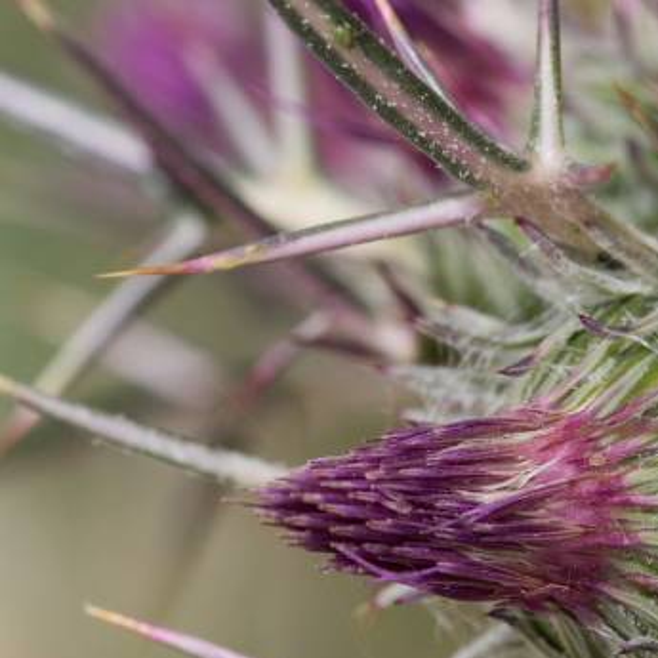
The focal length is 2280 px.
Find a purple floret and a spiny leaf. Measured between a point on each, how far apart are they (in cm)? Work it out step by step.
Purple floret: pixel (473, 506), depth ≈ 9.8 cm
Spiny leaf: pixel (329, 235), depth ≈ 10.0 cm
Difference across the image ≈ 1.3 cm
Depth difference = 10.0 − 9.8 = 0.2 cm
Total distance = √(difference across the image² + depth difference²) = √(1.3² + 0.2²) = 1.3 cm
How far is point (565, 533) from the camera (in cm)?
9.8
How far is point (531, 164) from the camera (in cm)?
10.1
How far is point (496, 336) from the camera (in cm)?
11.2
